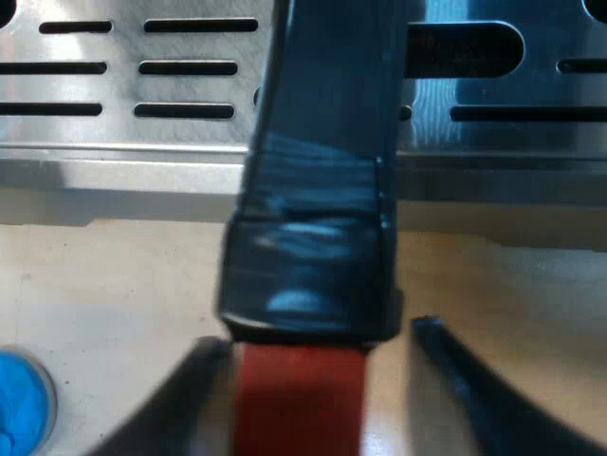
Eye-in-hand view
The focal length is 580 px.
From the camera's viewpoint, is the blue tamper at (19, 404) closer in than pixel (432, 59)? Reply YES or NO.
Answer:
NO
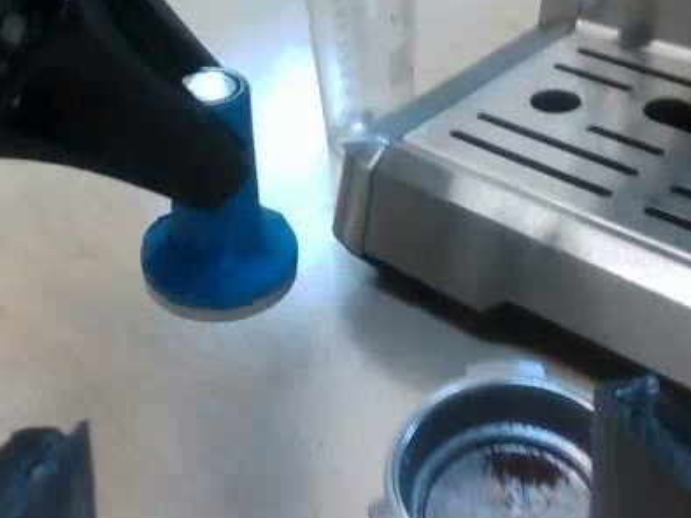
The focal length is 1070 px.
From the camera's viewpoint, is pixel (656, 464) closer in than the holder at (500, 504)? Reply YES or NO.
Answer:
YES
